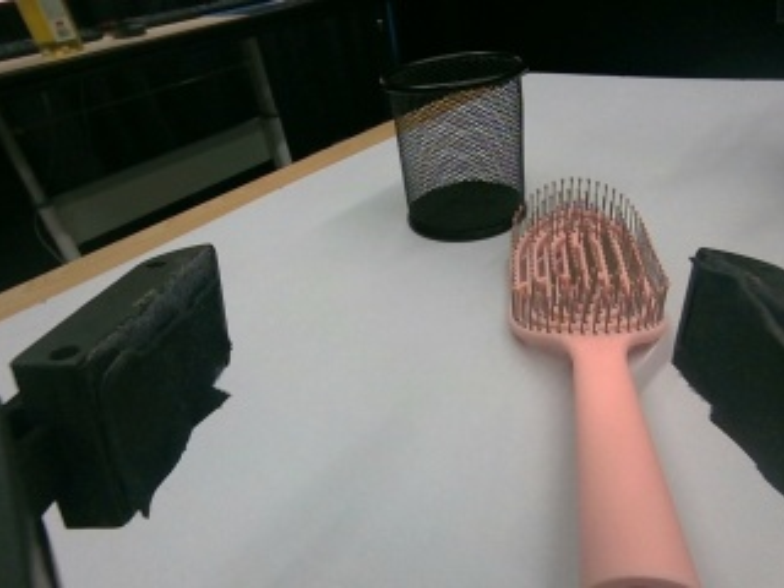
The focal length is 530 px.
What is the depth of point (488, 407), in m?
0.23
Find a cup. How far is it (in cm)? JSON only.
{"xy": [454, 91], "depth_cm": 29.5}
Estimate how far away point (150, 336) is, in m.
0.08
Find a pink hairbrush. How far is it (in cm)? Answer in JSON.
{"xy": [586, 275], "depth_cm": 25.5}
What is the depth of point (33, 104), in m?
1.41
